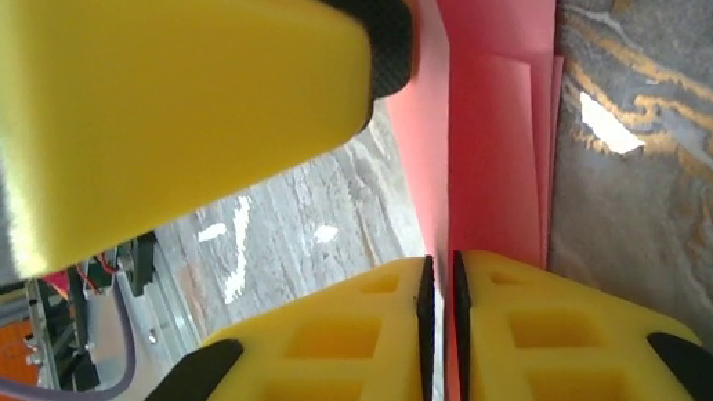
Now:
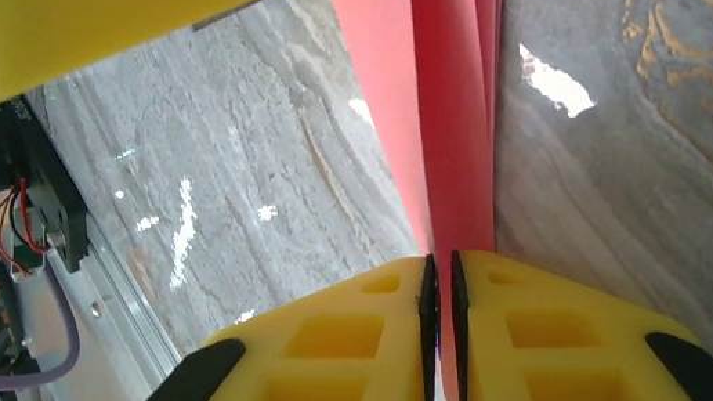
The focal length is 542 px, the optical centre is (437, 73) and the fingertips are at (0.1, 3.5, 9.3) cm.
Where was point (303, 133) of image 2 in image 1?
[358, 225]
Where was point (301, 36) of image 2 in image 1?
[364, 137]
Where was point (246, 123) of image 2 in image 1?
[306, 201]
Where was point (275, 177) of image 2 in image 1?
[329, 258]
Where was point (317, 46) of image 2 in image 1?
[378, 149]
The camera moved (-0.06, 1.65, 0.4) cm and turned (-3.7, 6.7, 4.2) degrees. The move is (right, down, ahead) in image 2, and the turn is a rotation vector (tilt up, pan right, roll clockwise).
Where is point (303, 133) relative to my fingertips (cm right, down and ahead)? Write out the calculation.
In image 1: (358, 225)
Lens distortion: small
Without the rotation = (358, 225) rotated by (3.7, -6.7, -4.2) degrees = (304, 199)
Parallax in y = 199 − 133 = 66 px
Pixels from centre = 199 − 73 = 126 px
Depth = (focal length × move down − pixels from centre × move ahead) ÷ parallax = (542 × 1.65 − 126 × 0.4) ÷ 66 = (894.3 − 50.4) ÷ 66 = 843.9 ÷ 66 = 12.8 cm
Right of the camera = (x − centre x) × depth ÷ focal length = (303 − 437) × 12.8 ÷ 542 = -3.2 cm
Down from the camera = (y − centre y) × depth ÷ focal length = (133 − 73) × 12.8 ÷ 542 = 1.4 cm
From the fingertips = (right, down, depth) − fingertips = (-3.2, 1.4, 12.8) − (0.1, 3.5, 9.3) = (-3.3, -2.1, 3.5) cm
Is that point where the fingertips would close? no
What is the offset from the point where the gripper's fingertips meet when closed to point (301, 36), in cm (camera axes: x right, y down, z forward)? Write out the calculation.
In image 1: (364, 137)
Lens distortion: small
Without the rotation = (364, 137) rotated by (3.7, -6.7, -4.2) degrees = (303, 110)
Parallax in y = 110 − 36 = 74 px
Pixels from centre = 110 − 73 = 37 px
Depth = (focal length × move down − pixels from centre × move ahead) ÷ parallax = (542 × 1.65 − 37 × 0.4) ÷ 74 = (894.3 − 14.8) ÷ 74 = 879.5 ÷ 74 = 11.9 cm
Right of the camera = (x − centre x) × depth ÷ focal length = (301 − 437) × 11.9 ÷ 542 = -3.0 cm
Down from the camera = (y − centre y) × depth ÷ focal length = (36 − 73) × 11.9 ÷ 542 = -0.8 cm
From the fingertips = (right, down, depth) − fingertips = (-3.0, -0.8, 11.9) − (0.1, 3.5, 9.3) = (-3.1, -4.3, 2.6) cm
Is that point where the fingertips would close? no
